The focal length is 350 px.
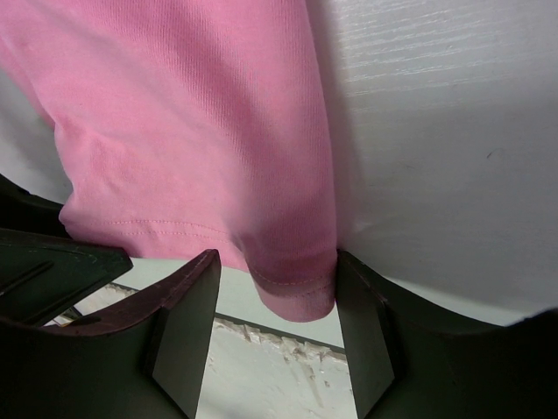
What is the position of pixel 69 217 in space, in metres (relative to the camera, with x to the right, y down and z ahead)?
(-0.108, 0.004, 0.175)

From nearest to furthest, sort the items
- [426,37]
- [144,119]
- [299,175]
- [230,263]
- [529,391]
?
[529,391] < [426,37] < [299,175] < [144,119] < [230,263]

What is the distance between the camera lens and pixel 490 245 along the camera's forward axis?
0.11m

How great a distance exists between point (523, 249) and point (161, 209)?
144 millimetres

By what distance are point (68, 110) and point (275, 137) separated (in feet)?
0.34

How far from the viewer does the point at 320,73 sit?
10.3 centimetres

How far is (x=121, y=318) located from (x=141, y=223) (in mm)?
102

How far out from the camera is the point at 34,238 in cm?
16.2

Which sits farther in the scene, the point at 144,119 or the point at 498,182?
the point at 144,119

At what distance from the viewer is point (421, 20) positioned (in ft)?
0.27

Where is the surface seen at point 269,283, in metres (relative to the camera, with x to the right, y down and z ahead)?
(-0.004, 0.029, 0.136)

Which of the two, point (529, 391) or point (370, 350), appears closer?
point (529, 391)

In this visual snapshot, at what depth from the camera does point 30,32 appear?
13.0cm

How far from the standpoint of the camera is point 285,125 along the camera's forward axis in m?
0.10

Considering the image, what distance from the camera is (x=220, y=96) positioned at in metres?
0.10

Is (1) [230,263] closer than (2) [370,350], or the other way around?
(2) [370,350]

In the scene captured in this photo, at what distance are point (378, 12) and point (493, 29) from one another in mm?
26

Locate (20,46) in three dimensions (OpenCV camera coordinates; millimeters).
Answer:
(-105, -66, 137)

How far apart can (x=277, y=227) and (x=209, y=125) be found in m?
0.04

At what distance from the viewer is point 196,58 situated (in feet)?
0.32

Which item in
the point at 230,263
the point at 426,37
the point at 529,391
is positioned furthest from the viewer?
the point at 230,263

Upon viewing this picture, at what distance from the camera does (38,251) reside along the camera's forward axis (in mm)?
162

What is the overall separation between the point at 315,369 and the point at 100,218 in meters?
0.16
